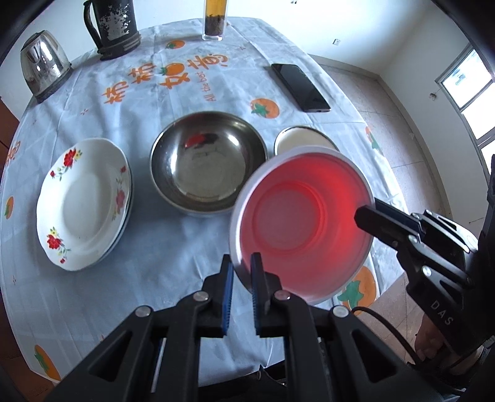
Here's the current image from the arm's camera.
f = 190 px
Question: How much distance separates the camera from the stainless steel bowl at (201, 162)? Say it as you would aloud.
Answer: twenty-two centimetres

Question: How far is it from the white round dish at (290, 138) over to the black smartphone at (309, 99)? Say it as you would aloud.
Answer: sixteen centimetres

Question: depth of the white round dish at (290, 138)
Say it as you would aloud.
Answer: twenty-four centimetres

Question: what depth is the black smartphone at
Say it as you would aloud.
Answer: thirty-one centimetres

